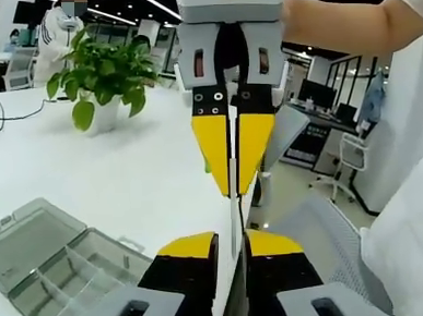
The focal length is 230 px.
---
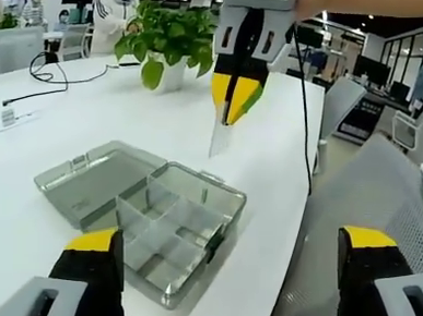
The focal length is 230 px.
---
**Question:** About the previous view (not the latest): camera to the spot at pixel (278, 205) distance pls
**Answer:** I'd say 1.950 m.

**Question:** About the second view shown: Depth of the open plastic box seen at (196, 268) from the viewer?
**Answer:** About 0.187 m.

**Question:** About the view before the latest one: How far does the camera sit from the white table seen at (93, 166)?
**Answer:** About 0.491 m.

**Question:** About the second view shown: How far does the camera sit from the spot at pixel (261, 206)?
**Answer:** 0.340 m, roughly.

